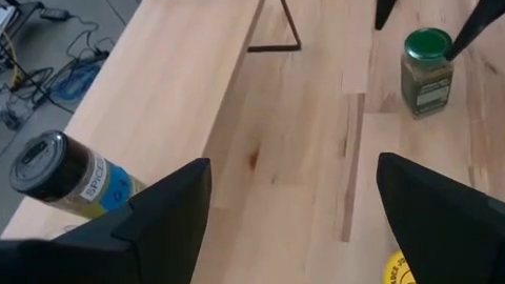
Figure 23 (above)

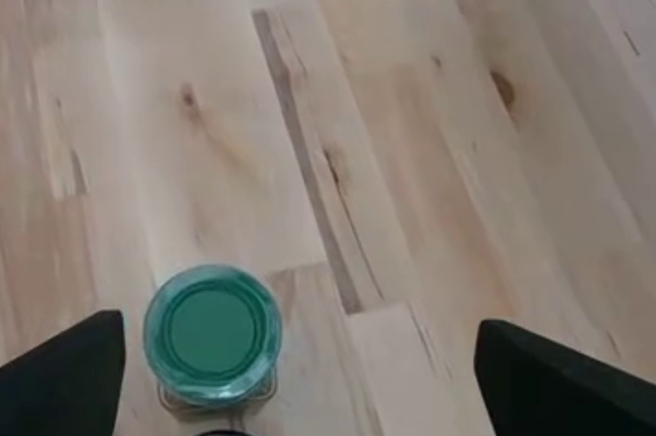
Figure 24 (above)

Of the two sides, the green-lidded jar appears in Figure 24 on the left.
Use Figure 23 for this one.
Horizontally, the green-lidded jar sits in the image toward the right.
